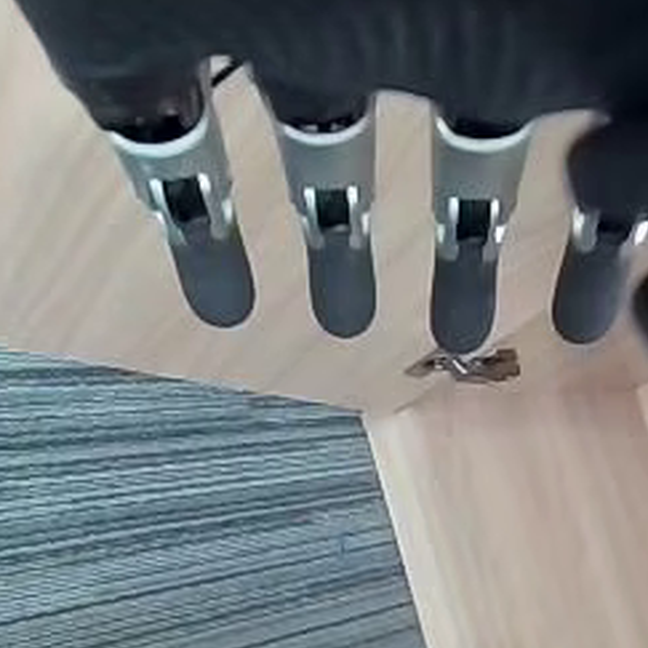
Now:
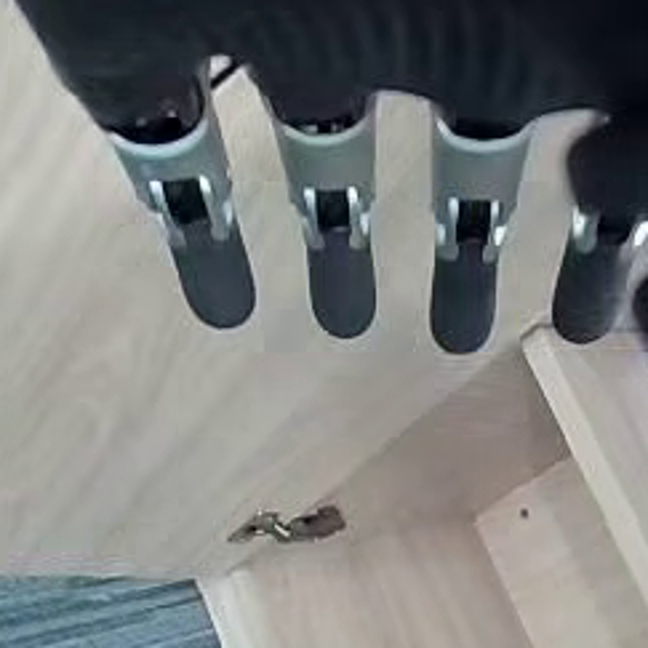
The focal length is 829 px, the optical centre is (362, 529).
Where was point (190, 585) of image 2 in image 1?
[356, 421]
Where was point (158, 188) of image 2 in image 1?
on the gripper
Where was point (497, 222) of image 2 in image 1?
on the gripper
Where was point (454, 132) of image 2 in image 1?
on the gripper
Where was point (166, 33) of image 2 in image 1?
on the gripper
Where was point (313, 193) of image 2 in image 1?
on the gripper
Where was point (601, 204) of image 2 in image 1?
on the gripper
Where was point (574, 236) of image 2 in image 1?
on the gripper
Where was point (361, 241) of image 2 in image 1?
on the gripper
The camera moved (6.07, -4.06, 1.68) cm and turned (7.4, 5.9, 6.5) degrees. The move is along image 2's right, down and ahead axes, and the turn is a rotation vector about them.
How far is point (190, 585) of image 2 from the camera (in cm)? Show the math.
In image 1: (356, 421)
Lens distortion: small
Corrected for the turn = (356, 421) rotated by (-7.4, -5.9, -6.5) degrees = (265, 534)
Parallax in x = 265 - 190 = 75 px
Pixels from centre = 265 - 362 = -97 px
Depth = (focal length * move right - pixels from centre * move ahead) / parallax = (829 * 6.07 - (-97) * 1.68) / 75 = (5032.03 - (-162.96)) / 75 = 5194.99 / 75 = 69.3 cm
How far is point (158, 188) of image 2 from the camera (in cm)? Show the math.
In image 1: it moves with the camera, so can't triangulate
Estimated depth: about 13.0 cm
